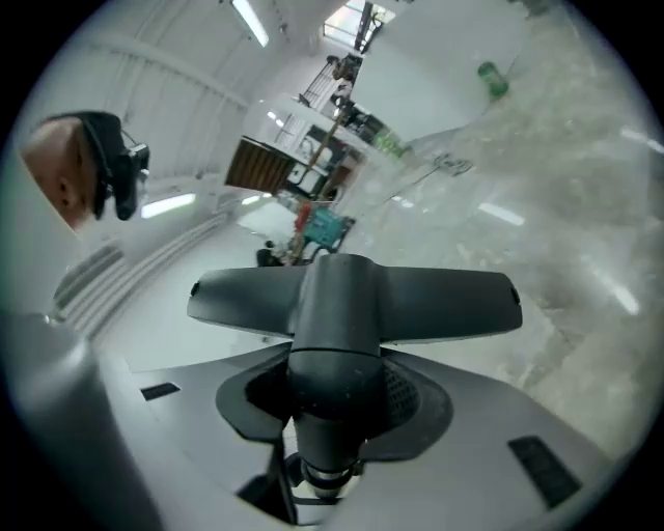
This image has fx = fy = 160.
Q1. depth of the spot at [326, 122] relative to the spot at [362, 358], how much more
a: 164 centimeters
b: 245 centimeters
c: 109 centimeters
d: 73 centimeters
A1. b

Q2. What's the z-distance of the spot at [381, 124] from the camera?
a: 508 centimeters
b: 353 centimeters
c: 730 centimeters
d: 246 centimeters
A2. d

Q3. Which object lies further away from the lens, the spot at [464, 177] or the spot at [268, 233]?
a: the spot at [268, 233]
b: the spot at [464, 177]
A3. a

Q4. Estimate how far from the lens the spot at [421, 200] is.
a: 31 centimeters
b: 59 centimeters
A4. b

